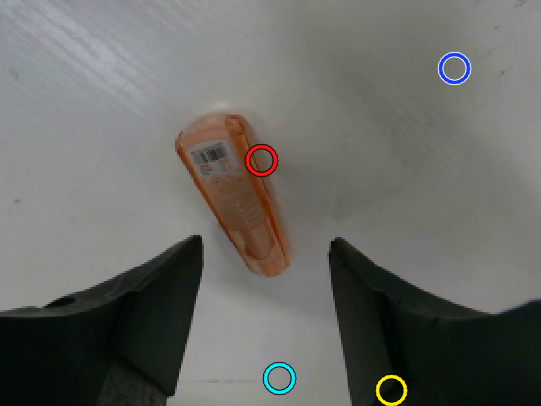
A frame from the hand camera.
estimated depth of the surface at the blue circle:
12 centimetres
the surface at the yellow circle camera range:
7 centimetres
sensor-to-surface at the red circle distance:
14 centimetres
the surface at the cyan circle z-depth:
25 centimetres
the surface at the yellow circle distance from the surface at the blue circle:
11 centimetres
